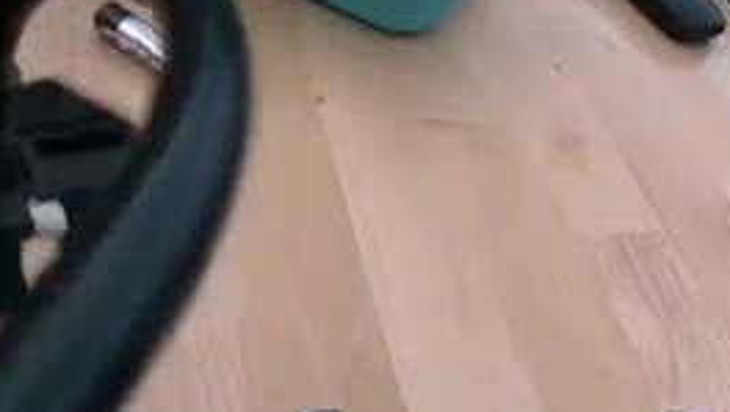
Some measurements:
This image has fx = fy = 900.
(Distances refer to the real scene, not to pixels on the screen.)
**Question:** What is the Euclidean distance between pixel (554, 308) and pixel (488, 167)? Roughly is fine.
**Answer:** 3 inches.

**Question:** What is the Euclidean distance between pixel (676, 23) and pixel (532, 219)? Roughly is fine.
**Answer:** 8 inches.

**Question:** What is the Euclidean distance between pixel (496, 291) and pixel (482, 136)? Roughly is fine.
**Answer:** 4 inches.

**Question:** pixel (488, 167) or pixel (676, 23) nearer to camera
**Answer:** Pixel (488, 167).

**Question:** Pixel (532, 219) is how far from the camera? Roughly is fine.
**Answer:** 14 inches.

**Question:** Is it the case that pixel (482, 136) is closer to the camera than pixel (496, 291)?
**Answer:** No.

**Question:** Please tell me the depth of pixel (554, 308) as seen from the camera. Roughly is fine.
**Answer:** 13 inches.

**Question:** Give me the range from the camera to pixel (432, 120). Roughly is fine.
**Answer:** 15 inches.

